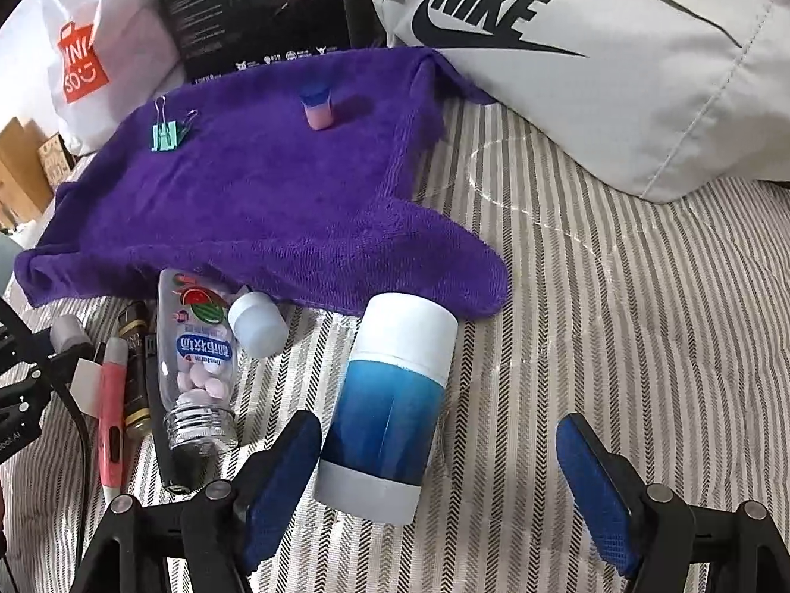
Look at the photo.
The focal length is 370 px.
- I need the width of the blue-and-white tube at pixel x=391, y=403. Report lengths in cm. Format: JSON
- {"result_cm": 3.3}
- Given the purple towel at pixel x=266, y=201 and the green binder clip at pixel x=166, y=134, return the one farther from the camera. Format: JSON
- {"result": "green binder clip"}
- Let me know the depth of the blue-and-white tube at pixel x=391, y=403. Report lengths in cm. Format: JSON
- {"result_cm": 10.9}
